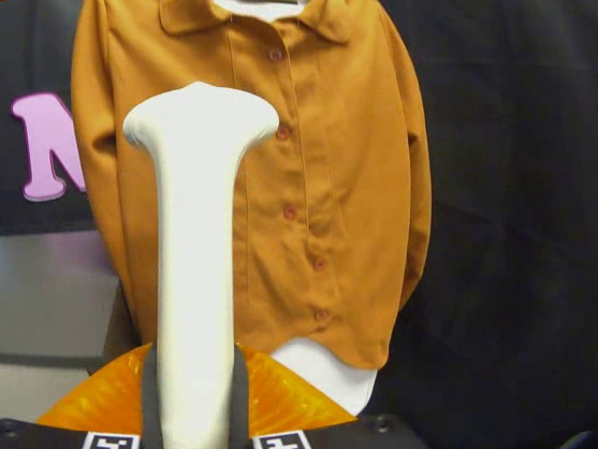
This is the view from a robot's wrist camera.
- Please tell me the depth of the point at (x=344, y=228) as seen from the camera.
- 439 mm.
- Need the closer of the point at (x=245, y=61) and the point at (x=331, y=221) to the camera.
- The point at (x=245, y=61).
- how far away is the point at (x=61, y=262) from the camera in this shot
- 344 mm.
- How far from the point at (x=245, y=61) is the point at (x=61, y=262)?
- 343 mm.
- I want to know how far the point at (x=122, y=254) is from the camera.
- 332 mm.
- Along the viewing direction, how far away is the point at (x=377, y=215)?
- 455 mm.
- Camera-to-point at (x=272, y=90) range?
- 359 mm.
